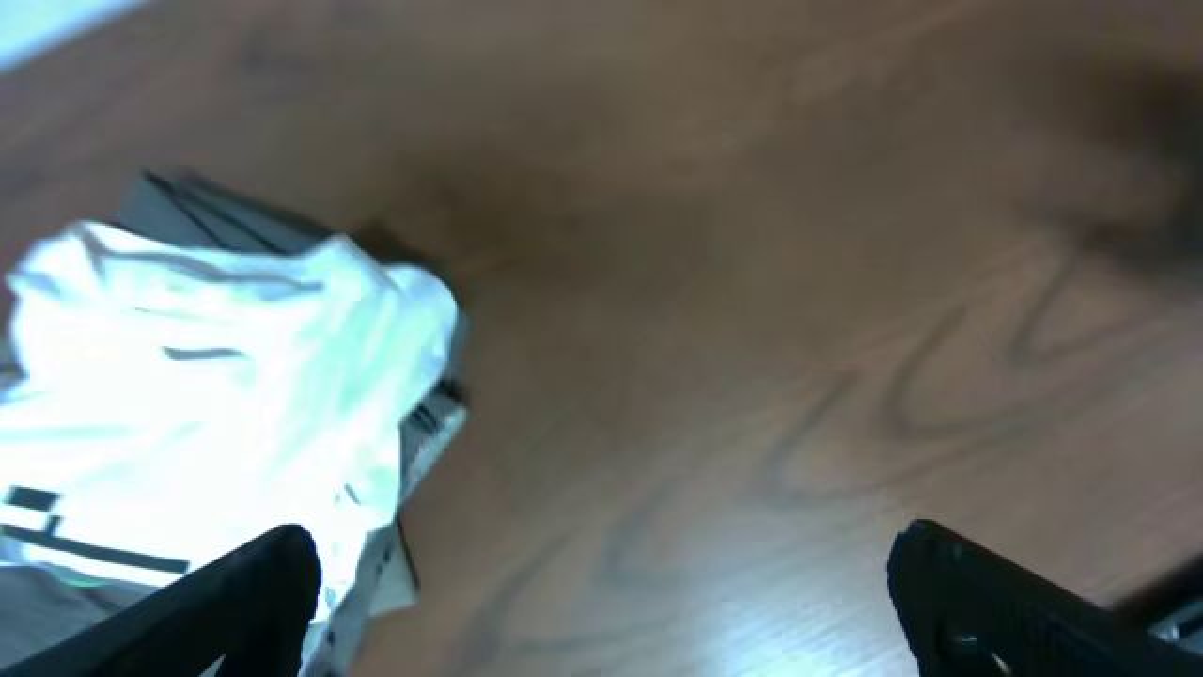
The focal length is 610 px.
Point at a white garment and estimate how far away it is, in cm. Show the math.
Location: (232, 369)
Edges: (154, 555), (247, 255)
Span in pixels = √((247 − 154)² + (555 − 255)²) = 314 px
Physical span ≈ 17.4 cm
Distance = focal length × physical span ÷ span in pixels = 610 × 17.4 ÷ 314 = 33.8 cm
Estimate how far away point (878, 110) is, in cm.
43.9
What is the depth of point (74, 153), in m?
0.47
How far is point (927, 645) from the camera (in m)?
0.09
